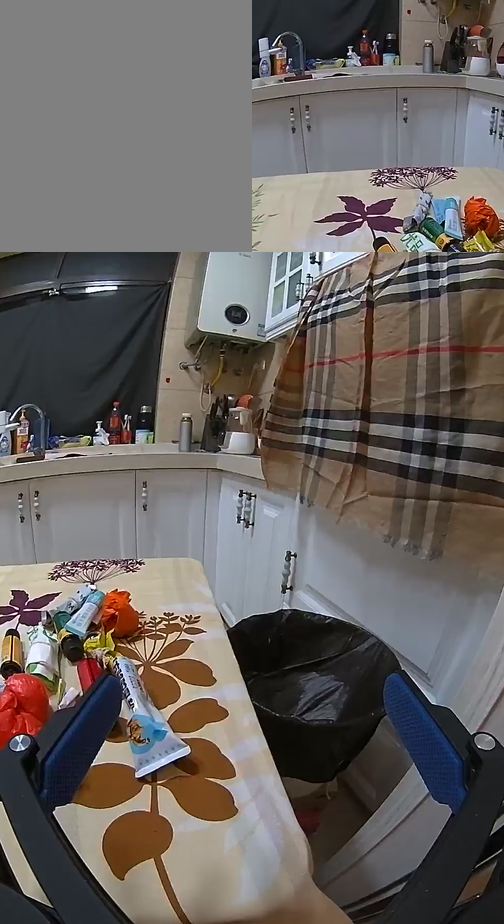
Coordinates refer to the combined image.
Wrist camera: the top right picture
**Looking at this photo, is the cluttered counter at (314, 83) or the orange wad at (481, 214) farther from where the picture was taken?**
The cluttered counter is more distant.

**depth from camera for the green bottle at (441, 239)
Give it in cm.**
The camera is 27.4 cm from the green bottle at (441, 239).

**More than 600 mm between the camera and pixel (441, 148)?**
Yes

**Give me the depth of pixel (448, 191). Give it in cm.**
About 42.8 cm.

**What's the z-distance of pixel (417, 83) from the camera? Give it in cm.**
121.7 cm from the camera.

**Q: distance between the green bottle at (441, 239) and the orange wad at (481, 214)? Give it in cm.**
Somewhere around 6.3 cm.

